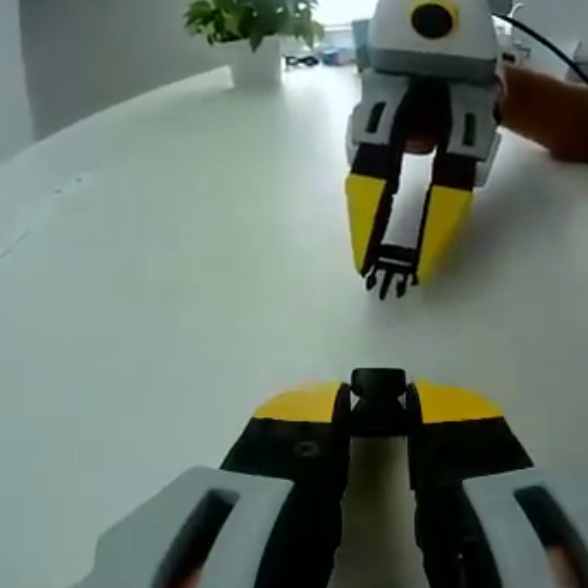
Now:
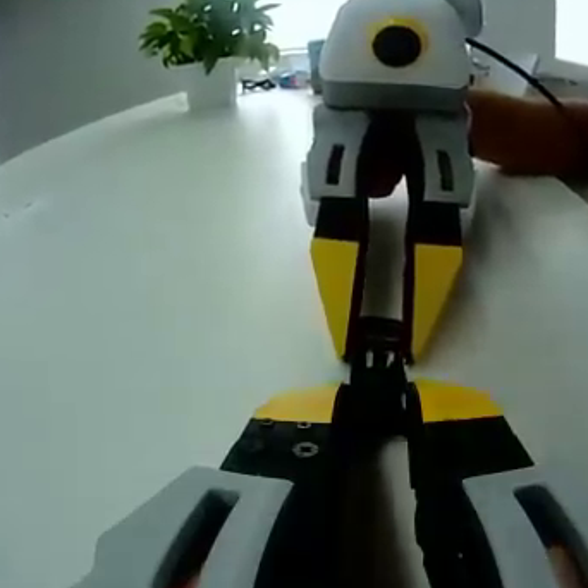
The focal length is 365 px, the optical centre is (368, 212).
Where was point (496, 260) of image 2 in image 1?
[528, 238]
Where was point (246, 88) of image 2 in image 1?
[290, 64]
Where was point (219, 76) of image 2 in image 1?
[264, 53]
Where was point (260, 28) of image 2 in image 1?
[305, 6]
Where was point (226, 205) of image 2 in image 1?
[276, 178]
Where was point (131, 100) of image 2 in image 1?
[172, 76]
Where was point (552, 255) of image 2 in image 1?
[581, 236]
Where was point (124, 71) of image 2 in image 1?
[166, 48]
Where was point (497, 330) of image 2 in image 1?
[526, 301]
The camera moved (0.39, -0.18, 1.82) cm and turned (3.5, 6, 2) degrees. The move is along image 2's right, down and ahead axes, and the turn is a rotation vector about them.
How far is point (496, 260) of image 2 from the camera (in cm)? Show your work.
In image 1: (528, 238)
Lens distortion: too large to triangulate
Estimated depth ~ 20.6 cm
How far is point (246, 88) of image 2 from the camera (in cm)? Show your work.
In image 1: (290, 64)
Lens distortion: too large to triangulate
Estimated depth ~ 119.9 cm
